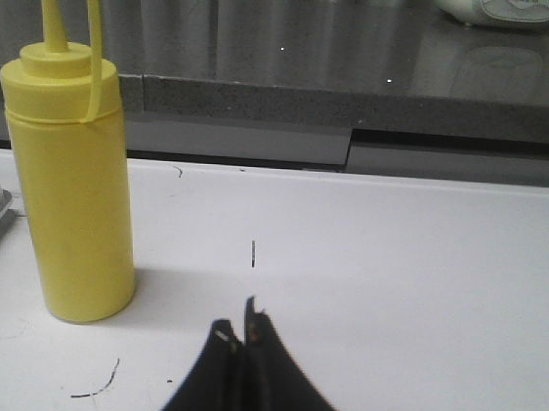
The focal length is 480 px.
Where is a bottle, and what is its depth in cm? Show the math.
Pixel: (63, 111)
Edges: (18, 167), (124, 152)
Span in pixels = √((124 − 18)² + (167 − 152)²) = 107 px
Actual span ≈ 5.8 cm
Distance = focal length × actual span / span in pixels = 480 × 5.8 / 107 = 26.0 cm
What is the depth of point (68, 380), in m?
0.289
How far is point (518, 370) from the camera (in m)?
0.317
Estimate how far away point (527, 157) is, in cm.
53.0
